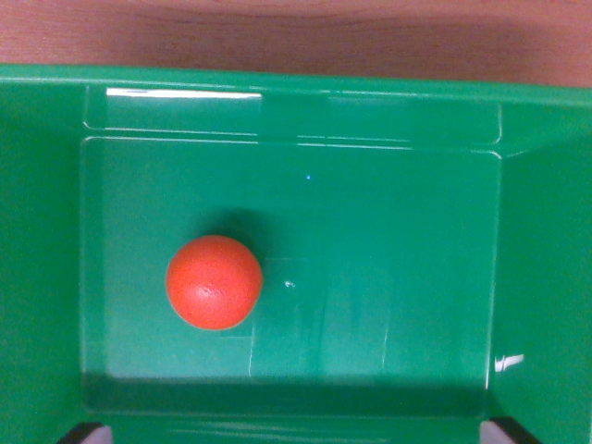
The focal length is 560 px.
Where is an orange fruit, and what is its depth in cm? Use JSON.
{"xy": [215, 277], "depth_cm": 40.8}
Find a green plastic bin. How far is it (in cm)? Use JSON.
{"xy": [412, 216], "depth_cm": 47.4}
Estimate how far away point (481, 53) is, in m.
0.467
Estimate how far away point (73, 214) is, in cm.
45.5
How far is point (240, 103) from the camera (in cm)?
36.5
